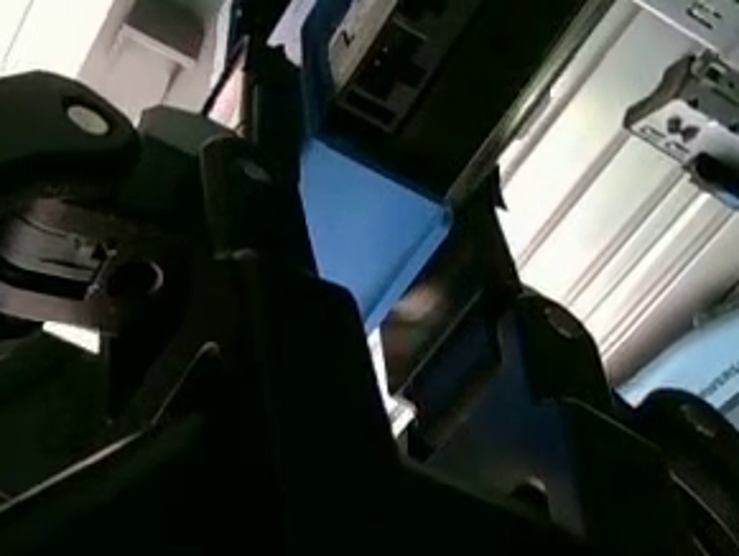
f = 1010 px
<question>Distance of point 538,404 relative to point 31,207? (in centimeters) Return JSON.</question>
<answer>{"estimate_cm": 5.7}</answer>
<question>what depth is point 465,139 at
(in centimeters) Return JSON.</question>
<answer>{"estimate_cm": 14.0}</answer>
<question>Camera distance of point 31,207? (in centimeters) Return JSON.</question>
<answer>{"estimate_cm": 9.9}</answer>
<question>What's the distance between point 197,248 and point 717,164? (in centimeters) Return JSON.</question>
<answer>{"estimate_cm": 33.4}</answer>
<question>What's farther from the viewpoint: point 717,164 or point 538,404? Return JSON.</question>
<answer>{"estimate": "point 717,164"}</answer>
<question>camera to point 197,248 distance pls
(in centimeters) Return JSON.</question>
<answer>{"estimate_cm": 11.0}</answer>
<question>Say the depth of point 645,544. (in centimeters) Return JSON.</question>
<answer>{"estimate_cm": 9.2}</answer>
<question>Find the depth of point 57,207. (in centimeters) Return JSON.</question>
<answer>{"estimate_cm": 10.1}</answer>
